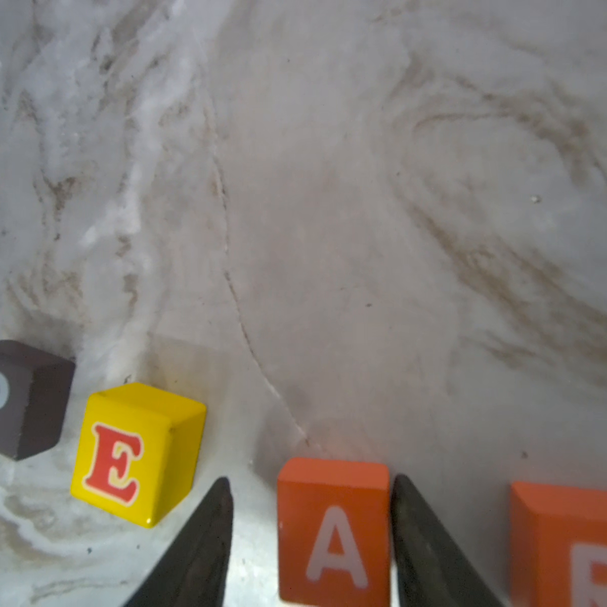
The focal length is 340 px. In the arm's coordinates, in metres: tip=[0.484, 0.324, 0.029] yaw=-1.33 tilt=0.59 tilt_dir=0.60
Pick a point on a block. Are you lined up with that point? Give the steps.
Block: pixel (334, 531)
Going straight down, the gripper lands at: (314, 495)
Gap right in the image: about 0.006 m
Gap up in the image: about -0.005 m
Image right, in the arm's axes = (cos(yaw), sin(yaw)) = (cos(-1.33), sin(-1.33)) = (0.238, -0.971)
Image up, in the arm's axes = (-sin(yaw), cos(yaw)) = (0.971, 0.238)
Move = gap right * image right + gap up * image up = 0.006 * (0.238, -0.971) + (-0.005) * (0.971, 0.238) = (-0.003, -0.007) m
Target = tip + move = (0.484, 0.324) + (-0.003, -0.007) = (0.481, 0.317) m
Distance to move = sqrt((-0.003)^2 + (-0.007)^2) = 0.008 m
Lined up (within 0.02 m)? 0.008 < 0.02, so yes
